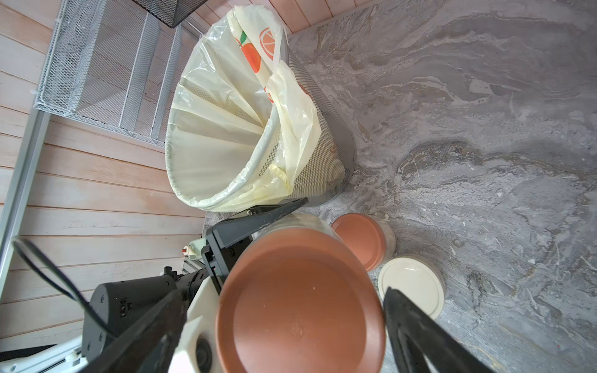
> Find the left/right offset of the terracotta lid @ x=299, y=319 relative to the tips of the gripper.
right 0.005 m
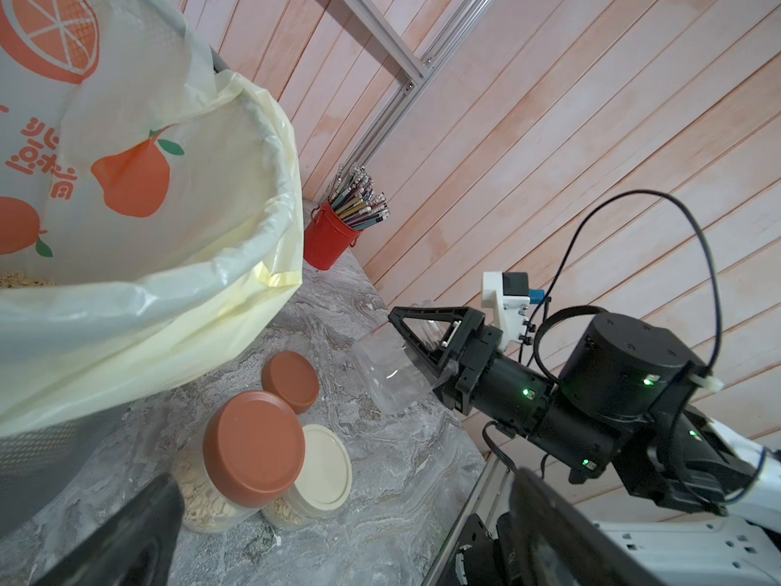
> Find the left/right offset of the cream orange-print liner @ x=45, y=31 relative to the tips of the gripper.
left 0.171 m
